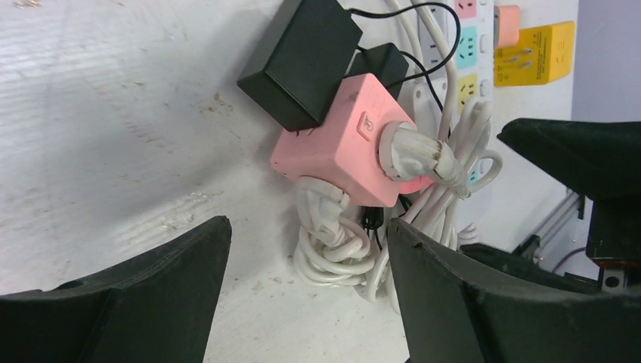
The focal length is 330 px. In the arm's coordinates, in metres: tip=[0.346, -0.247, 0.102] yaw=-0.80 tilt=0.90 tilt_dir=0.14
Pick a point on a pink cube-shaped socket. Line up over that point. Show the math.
Pink cube-shaped socket: at (328, 153)
Going straight down, the gripper lands at: (231, 188)
Offset right in the image ≈ 0.022 m
Offset up in the image ≈ 0.030 m
Image right, in the arm's axes = (cos(yaw), sin(yaw)) = (cos(-0.80), sin(-0.80)) = (0.697, -0.717)
Image up, in the arm's axes = (-sin(yaw), cos(yaw)) = (0.717, 0.697)
Move = offset right × image right + offset up × image up = 0.022 × (0.697, -0.717) + 0.030 × (0.717, 0.697) = (0.037, 0.005) m
New position = tip + move = (0.346, -0.247) + (0.037, 0.005) = (0.383, -0.242) m
Length of the move = √(0.037² + 0.005²) = 0.037 m
Lined up to begin with (within 0.02 m)? 0.037 ≥ 0.02, so no
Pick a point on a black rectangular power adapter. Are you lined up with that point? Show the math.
Black rectangular power adapter: at (297, 66)
Going straight down, the gripper lands at: (231, 188)
Offset right in the image ≈ 0.016 m
Offset up in the image ≈ 0.074 m
Image right, in the arm's axes = (cos(yaw), sin(yaw)) = (cos(-0.80), sin(-0.80)) = (0.697, -0.717)
Image up, in the arm's axes = (-sin(yaw), cos(yaw)) = (0.717, 0.697)
Move = offset right × image right + offset up × image up = 0.016 × (0.697, -0.717) + 0.074 × (0.717, 0.697) = (0.064, 0.040) m
New position = tip + move = (0.346, -0.247) + (0.064, 0.040) = (0.410, -0.207) m
Length of the move = √(0.064² + 0.040²) = 0.075 m
Lined up (within 0.02 m)? 0.075 ≥ 0.02, so no
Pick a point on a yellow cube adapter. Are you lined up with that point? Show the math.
Yellow cube adapter: at (535, 62)
Going straight down, the gripper lands at: (231, 188)
Offset right in the image ≈ 0.331 m
Offset up in the image ≈ 0.109 m
Image right, in the arm's axes = (cos(yaw), sin(yaw)) = (cos(-0.80), sin(-0.80)) = (0.697, -0.717)
Image up, in the arm's axes = (-sin(yaw), cos(yaw)) = (0.717, 0.697)
Move = offset right × image right + offset up × image up = 0.331 × (0.697, -0.717) + 0.109 × (0.717, 0.697) = (0.309, -0.161) m
New position = tip + move = (0.346, -0.247) + (0.309, -0.161) = (0.655, -0.408) m
Length of the move = √(0.309² + (-0.161)²) = 0.348 m
Lined up (within 0.02 m)? 0.348 ≥ 0.02, so no
